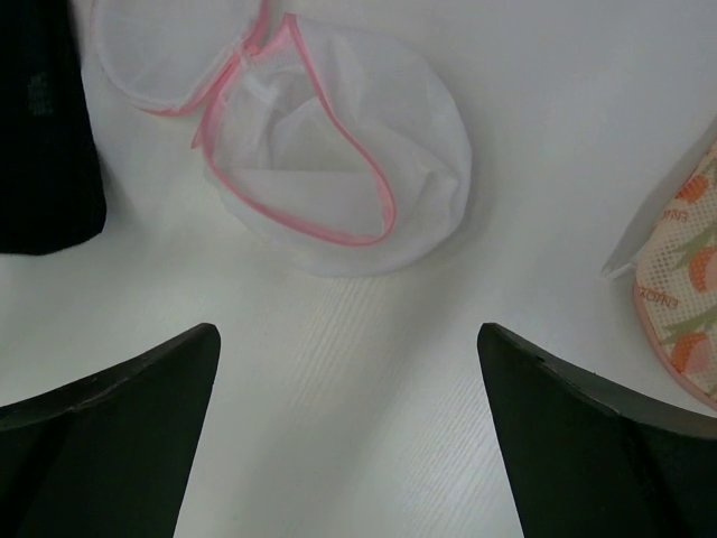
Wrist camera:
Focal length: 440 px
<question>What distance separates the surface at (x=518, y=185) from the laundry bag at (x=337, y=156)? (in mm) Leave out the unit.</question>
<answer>140</answer>
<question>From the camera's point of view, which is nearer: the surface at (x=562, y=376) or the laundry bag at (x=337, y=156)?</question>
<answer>surface at (x=562, y=376)</answer>
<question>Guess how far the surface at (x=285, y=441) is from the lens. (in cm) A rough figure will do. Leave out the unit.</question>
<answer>35</answer>
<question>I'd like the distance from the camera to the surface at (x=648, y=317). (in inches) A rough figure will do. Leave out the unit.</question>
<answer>11</answer>
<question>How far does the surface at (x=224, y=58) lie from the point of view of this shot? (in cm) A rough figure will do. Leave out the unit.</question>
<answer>34</answer>
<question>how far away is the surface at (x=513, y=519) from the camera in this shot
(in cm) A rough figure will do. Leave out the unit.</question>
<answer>32</answer>
